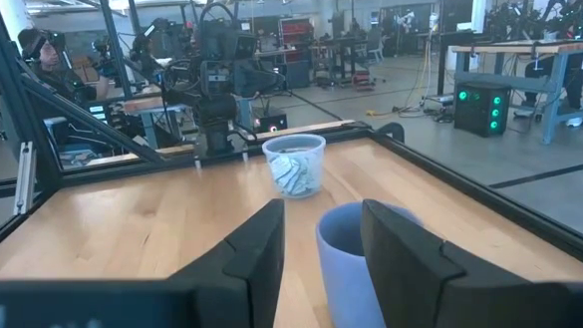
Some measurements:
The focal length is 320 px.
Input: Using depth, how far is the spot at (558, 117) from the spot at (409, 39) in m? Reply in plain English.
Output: Looks like 2.45 m.
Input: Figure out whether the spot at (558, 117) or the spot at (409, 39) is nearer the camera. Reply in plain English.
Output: The spot at (558, 117) is closer to the camera.
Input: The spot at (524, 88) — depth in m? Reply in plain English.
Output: Around 2.91 m.
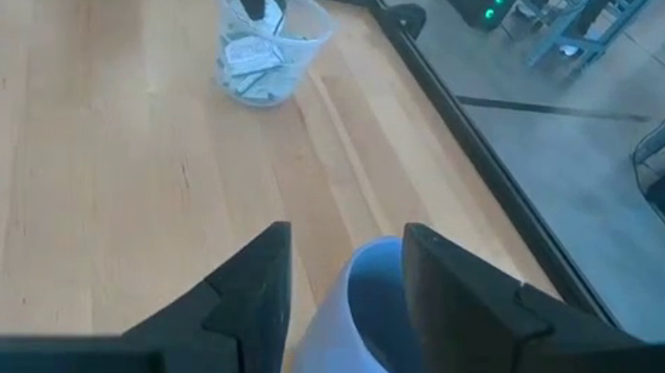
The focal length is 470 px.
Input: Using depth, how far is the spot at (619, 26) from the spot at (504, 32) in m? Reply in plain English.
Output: Looks like 0.75 m.
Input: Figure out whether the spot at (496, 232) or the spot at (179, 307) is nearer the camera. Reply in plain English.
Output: The spot at (179, 307) is closer to the camera.
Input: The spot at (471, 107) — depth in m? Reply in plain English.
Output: Around 2.47 m.
